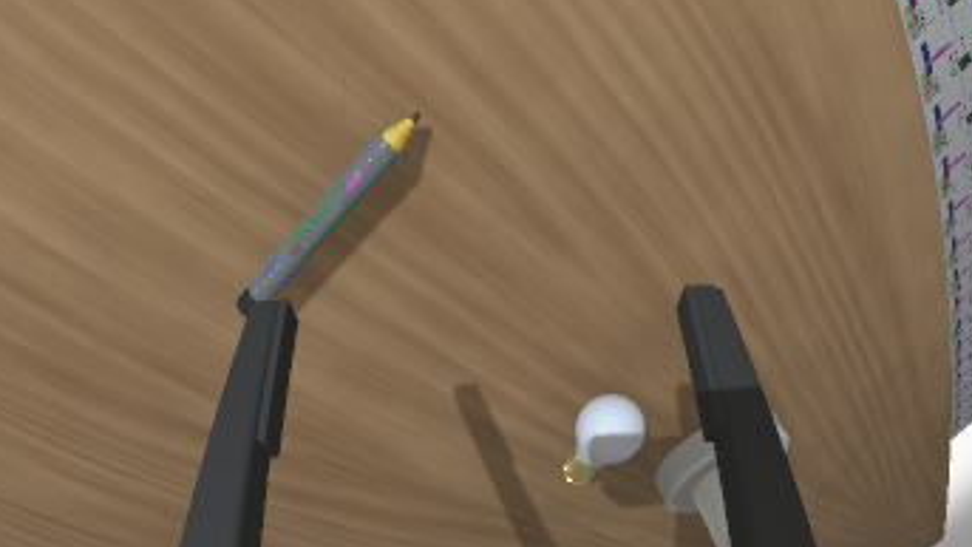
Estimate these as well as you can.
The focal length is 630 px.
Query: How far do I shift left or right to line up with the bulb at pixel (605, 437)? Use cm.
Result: right by 5.5 cm
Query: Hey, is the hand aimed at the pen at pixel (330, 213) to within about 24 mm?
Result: no
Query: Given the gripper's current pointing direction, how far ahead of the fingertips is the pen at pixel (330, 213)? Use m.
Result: approx. 0.054 m
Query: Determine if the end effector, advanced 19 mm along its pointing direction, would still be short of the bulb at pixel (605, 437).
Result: yes
